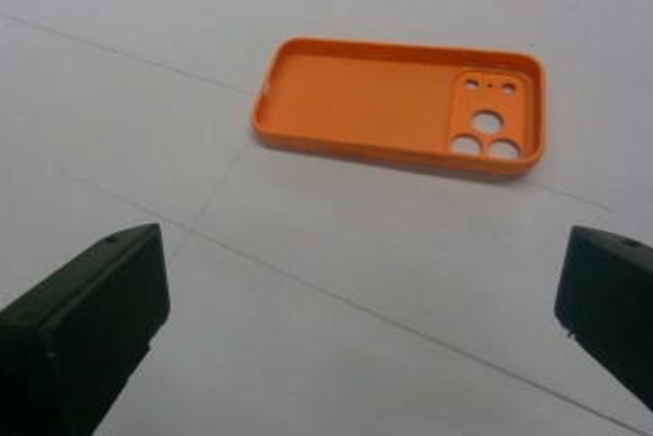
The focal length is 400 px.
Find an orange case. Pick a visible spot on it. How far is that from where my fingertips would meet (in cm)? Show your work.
Where the fingertips would meet: pixel (355, 240), depth ≈ 11.2 cm
Orange case: pixel (376, 100), depth ≈ 23.0 cm
Forward = object depth - fingertip depth = 23.0 - 11.2 = 11.8 cm
Right of the fingertips ≈ 2.2 cm
Down from the fingertips ≈ -7.5 cm
Total distance = sqrt(forward^2 + right^2 + down^2) = sqrt(11.8^2 + 2.2^2 + (-7.5)^2) = 14.2 cm
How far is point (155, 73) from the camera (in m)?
0.259
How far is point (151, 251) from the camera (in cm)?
8.3
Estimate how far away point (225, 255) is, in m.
0.199
